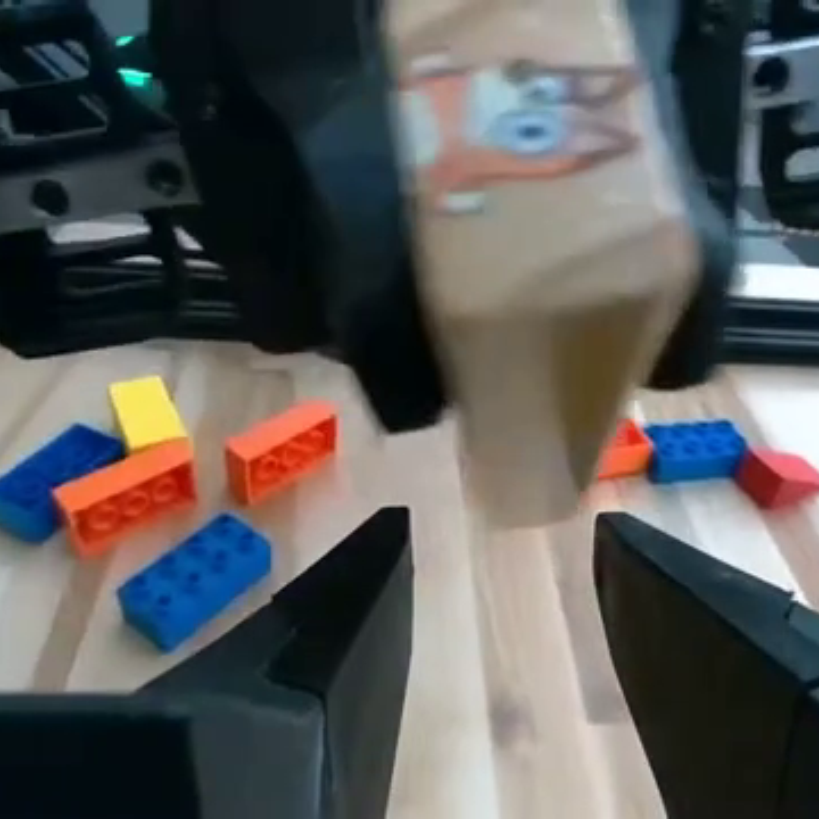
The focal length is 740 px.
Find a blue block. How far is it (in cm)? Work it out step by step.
Position in the image: (210, 569)
Endpoints: (135, 627), (254, 533)
Span in pixels = √((254 − 135)² + (627 − 533)²) = 152 px
True span ≈ 6.6 cm
Depth = focal length × true span / span in pixels = 740 × 6.6 / 152 = 32.1 cm
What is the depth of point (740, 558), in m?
0.405
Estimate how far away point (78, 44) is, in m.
0.116
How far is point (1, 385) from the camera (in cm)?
46.1
